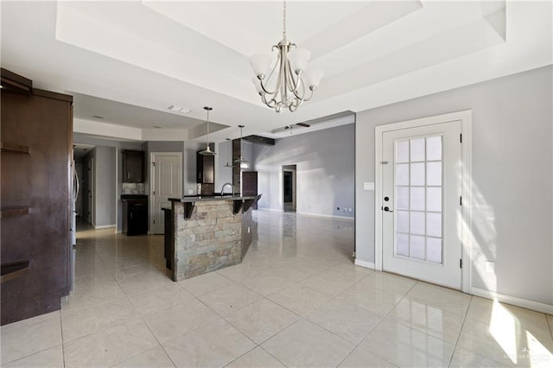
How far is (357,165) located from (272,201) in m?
7.80

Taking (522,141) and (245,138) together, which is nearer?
(522,141)

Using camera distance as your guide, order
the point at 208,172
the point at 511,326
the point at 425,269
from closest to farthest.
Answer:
the point at 511,326 < the point at 425,269 < the point at 208,172

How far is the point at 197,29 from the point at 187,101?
49.6 inches

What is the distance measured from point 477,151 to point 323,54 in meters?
2.06

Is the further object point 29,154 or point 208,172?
point 208,172

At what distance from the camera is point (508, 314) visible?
2322mm

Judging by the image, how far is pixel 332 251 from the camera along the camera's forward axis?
4.54 m

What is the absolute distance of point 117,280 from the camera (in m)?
3.18

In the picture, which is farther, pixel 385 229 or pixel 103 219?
pixel 103 219

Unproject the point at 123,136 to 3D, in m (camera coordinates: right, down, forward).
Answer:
(-3.83, -1.20, 6.04)

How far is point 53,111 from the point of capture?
2402 mm

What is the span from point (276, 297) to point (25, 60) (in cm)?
329

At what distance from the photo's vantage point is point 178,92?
295 centimetres

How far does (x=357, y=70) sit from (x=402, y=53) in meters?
0.49

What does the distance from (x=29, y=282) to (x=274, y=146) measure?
9450 millimetres

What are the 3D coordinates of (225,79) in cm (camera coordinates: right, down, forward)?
(-64, -130, 300)

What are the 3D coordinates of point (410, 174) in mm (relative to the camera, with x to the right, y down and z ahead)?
(1806, -134, 3234)

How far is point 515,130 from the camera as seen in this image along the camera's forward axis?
2.52m

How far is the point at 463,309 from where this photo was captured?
7.97ft

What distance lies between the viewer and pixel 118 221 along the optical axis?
21.0 ft

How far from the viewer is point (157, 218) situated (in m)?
6.32

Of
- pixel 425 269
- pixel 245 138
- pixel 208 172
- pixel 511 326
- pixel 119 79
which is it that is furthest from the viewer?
pixel 245 138
